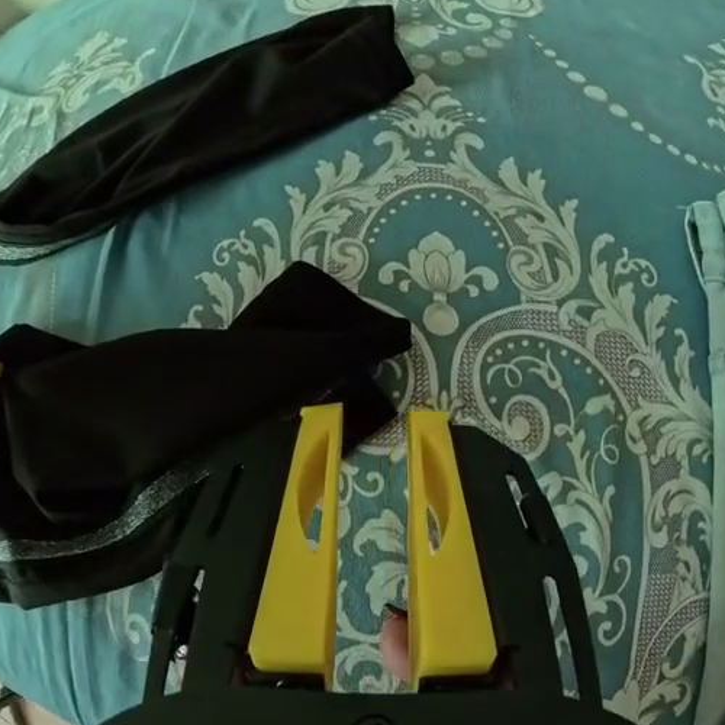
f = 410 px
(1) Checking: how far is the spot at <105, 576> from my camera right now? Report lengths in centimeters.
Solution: 20.3 cm.
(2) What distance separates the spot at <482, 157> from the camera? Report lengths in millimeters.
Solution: 256 mm.
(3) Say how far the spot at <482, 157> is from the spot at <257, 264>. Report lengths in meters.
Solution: 0.165 m.
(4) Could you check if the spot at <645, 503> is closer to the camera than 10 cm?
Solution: No.
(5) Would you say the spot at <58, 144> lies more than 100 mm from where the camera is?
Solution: Yes.
